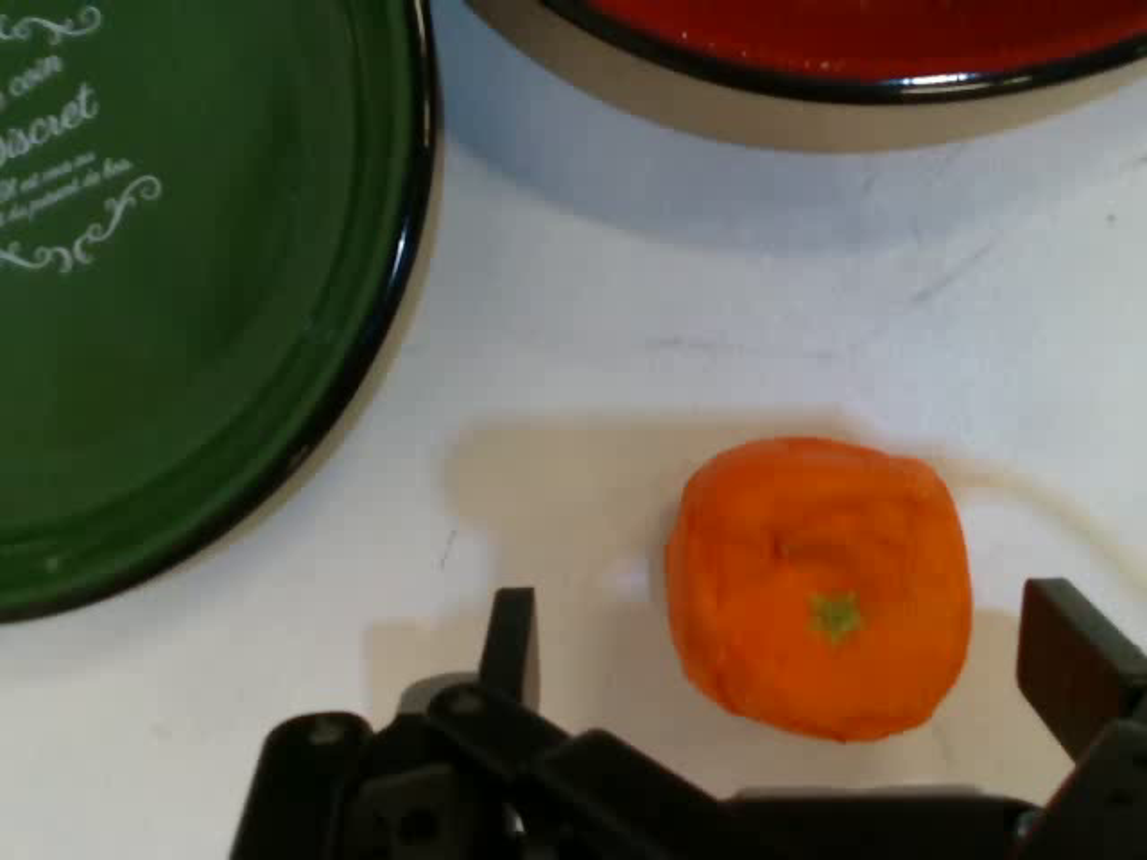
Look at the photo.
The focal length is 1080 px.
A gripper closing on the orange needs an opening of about 5.7 centimetres.
